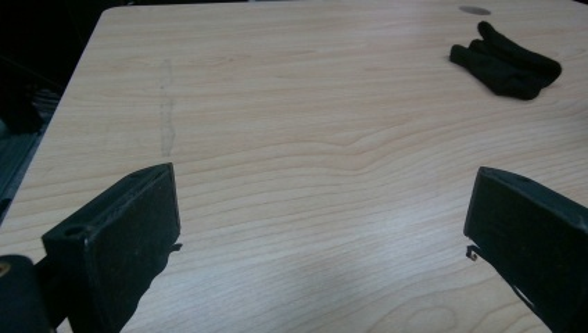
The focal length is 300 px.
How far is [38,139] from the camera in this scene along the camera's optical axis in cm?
101.3

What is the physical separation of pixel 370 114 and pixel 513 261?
0.182 meters

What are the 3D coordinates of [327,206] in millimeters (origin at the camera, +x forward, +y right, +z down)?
(172, 19, 22)

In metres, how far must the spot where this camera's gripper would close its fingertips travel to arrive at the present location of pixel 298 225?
0.054

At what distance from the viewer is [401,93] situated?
0.891ft

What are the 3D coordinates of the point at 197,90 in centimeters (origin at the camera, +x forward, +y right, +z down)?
(26.0, -8.4, -6.6)

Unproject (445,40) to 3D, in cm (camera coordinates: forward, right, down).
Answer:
(37.9, 19.2, -16.0)

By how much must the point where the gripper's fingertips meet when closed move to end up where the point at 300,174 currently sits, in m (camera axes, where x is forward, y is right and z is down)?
(0.077, -0.006, -0.003)

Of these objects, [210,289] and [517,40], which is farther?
[517,40]

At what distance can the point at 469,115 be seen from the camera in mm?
249

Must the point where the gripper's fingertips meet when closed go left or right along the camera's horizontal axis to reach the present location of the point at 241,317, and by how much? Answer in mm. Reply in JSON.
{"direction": "left", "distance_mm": 32}

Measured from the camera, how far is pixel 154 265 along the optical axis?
75mm

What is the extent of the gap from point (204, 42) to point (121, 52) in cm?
8.6

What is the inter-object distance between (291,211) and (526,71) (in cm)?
27.6

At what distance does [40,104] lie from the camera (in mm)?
1043

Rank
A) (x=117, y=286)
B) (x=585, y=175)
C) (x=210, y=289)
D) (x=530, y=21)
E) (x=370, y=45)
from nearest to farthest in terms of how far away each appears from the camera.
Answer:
1. (x=117, y=286)
2. (x=210, y=289)
3. (x=585, y=175)
4. (x=370, y=45)
5. (x=530, y=21)

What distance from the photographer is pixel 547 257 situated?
0.219 ft

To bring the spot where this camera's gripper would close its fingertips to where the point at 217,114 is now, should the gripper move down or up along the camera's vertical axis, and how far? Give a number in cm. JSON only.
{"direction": "up", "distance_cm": 4.8}

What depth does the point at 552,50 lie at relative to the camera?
368 mm

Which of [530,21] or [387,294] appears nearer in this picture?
[387,294]

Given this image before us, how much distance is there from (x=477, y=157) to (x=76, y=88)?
32.4 cm

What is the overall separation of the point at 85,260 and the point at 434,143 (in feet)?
0.722

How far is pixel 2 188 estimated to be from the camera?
0.851m

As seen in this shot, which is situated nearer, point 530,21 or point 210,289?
point 210,289

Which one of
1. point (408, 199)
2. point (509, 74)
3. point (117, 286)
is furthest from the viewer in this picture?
point (509, 74)

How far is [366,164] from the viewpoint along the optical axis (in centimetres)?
20.0

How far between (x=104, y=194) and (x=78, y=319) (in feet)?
0.086
